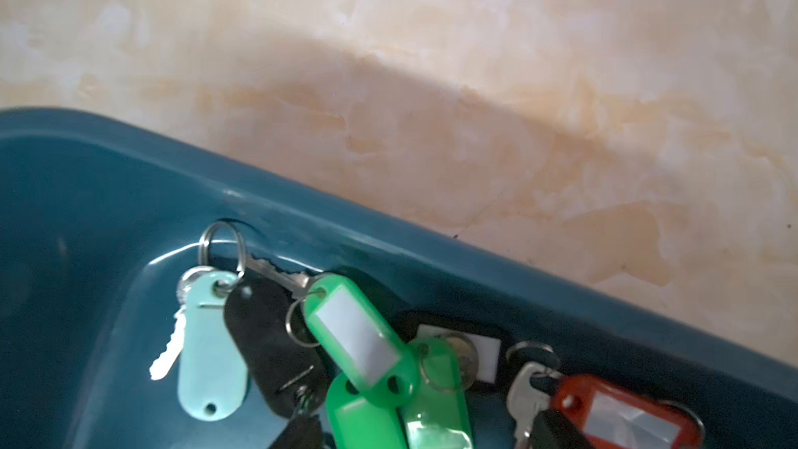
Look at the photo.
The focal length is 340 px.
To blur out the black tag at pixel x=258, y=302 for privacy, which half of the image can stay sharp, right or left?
right
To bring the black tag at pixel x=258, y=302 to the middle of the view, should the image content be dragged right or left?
right
